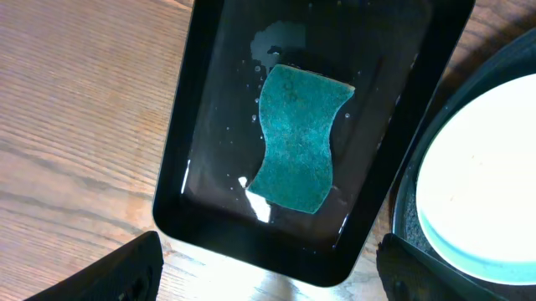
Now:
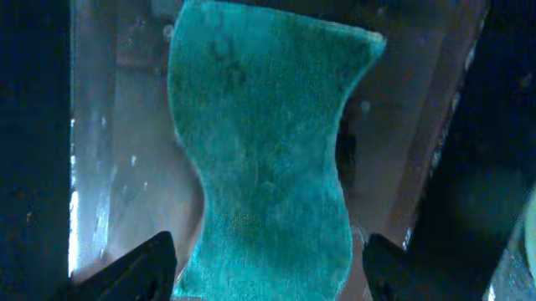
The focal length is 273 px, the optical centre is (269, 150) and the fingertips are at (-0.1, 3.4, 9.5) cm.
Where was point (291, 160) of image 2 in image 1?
[310, 136]
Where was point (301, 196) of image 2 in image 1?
[312, 152]
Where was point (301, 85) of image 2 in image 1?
[318, 104]
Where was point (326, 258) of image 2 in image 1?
[319, 183]
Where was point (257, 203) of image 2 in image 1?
[293, 152]
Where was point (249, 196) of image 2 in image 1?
[290, 149]
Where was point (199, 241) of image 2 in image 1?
[261, 169]
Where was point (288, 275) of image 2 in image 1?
[301, 189]
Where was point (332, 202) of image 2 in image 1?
[325, 158]
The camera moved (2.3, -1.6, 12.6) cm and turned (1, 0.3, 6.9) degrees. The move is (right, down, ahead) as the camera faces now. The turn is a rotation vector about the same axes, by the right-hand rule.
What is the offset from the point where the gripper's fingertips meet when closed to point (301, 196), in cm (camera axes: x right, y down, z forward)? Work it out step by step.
Same point in image 1: (312, 152)
Lens distortion: small
With the camera's turn undone = (312, 152) rotated by (-1, -0.3, -6.9) degrees = (311, 152)
Parallax in y = 152 - 196 = -44 px
Pixels from centre = 152 - 150 = 2 px
Depth = (focal length * move down - pixels from centre * move ahead) / parallax = (273 * (-1.6) - 2 * 12.6) / (-44) = (-436.8 - 25.2) / (-44) = -462 / (-44) = 10.5 cm
Right of the camera = (x - centre x) * depth / focal length = (301 - 269) * 10.5 / 273 = 1.2 cm
Down from the camera = (y - centre y) * depth / focal length = (196 - 150) * 10.5 / 273 = 1.8 cm
From the fingertips = (right, down, depth) - fingertips = (1.2, 1.8, 10.5) - (-0.1, 3.4, 9.5) = (1.3, -1.6, 1.0) cm
If I closed now, would that point be between the fingertips? no
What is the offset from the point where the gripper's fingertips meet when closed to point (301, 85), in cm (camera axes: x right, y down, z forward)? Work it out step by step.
Same point in image 1: (318, 104)
Lens distortion: small
With the camera's turn undone = (318, 104) rotated by (-1, -0.3, -6.9) degrees = (311, 103)
Parallax in y = 103 - 85 = 18 px
Pixels from centre = 103 - 150 = -47 px
Depth = (focal length * move down - pixels from centre * move ahead) / parallax = (273 * (-1.6) - (-47) * 12.6) / 18 = (-436.8 - (-592.2)) / 18 = 155.4 / 18 = 8.6 cm
Right of the camera = (x - centre x) * depth / focal length = (301 - 269) * 8.6 / 273 = 1.0 cm
Down from the camera = (y - centre y) * depth / focal length = (85 - 150) * 8.6 / 273 = -2.0 cm
From the fingertips = (right, down, depth) - fingertips = (1.0, -2.0, 8.6) - (-0.1, 3.4, 9.5) = (1.1, -5.4, -0.9) cm
If I closed now, would that point be between the fingertips? no
